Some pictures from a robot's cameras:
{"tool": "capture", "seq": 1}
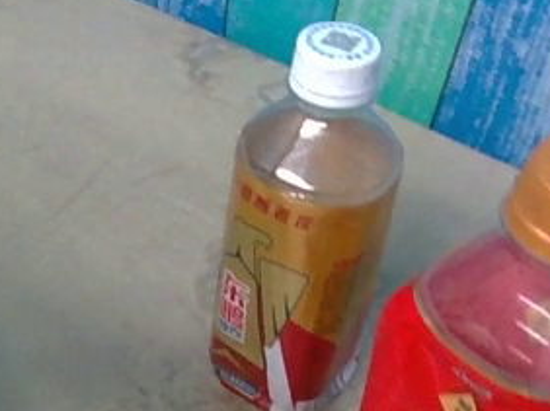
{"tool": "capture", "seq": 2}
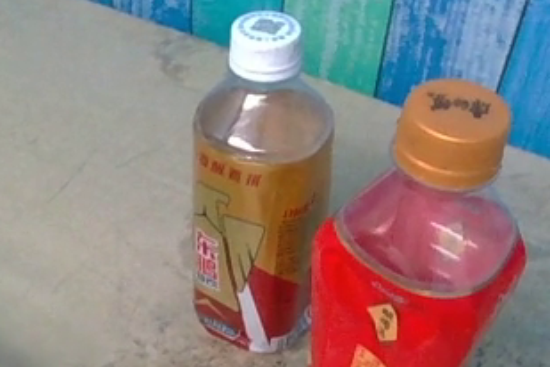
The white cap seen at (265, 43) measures 0.029m across.
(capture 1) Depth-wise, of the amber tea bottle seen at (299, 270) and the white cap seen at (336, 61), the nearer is the white cap.
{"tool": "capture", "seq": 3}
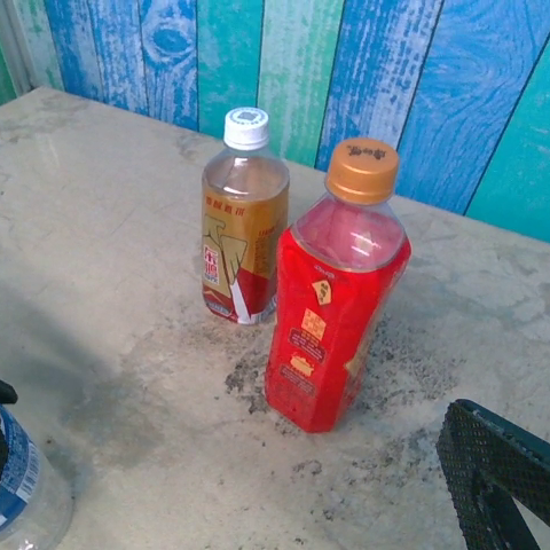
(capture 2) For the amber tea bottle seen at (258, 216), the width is 0.064m.
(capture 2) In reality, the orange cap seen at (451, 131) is 0.028m wide.
